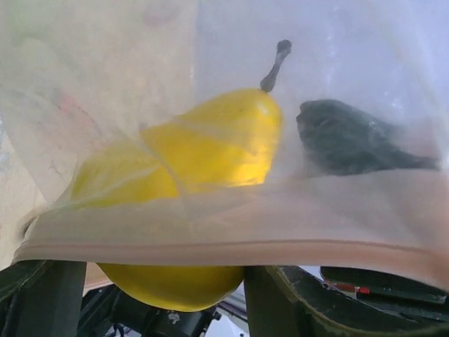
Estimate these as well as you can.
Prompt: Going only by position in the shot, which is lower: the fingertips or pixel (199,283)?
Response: Pixel (199,283)

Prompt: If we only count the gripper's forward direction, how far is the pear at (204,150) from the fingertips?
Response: 1.3 cm

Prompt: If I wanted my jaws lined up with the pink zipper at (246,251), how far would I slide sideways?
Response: Right by 2.4 cm

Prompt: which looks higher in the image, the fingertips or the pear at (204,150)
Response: The pear at (204,150)

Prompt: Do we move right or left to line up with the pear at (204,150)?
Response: Right

